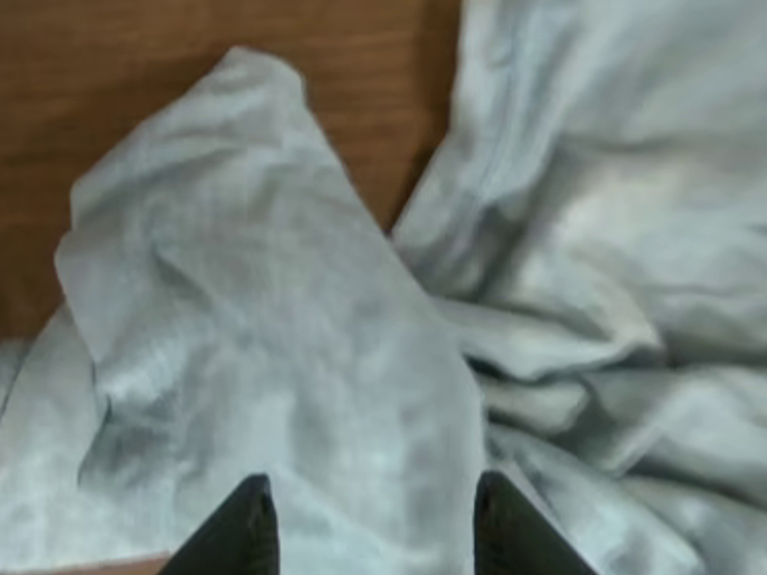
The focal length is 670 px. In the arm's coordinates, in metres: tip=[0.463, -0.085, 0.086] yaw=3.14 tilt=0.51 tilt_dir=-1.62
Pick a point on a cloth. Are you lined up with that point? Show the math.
Cloth: pixel (716, 248)
Where the gripper would land: (371, 436)
Gap right in the image ≈ 0.099 m
Gap up in the image ≈ 0.046 m
Image right, in the arm's axes = (cos(yaw), sin(yaw)) = (cos(3.14), sin(3.14)) = (-1.000, 0.002)
Image up, in the arm's axes = (-sin(yaw), cos(yaw)) = (-0.002, -1.000)
Move = gap right × image right + gap up × image up = 0.099 × (-1.000, 0.002) + 0.046 × (-0.002, -1.000) = (-0.099, -0.046) m
Target = tip + move = (0.463, -0.085) + (-0.099, -0.046) = (0.364, -0.131) m
Length of the move = √((-0.099)² + (-0.046)²) = 0.109 m
Lined up (within 0.02 m)? 0.109 ≥ 0.02, so no
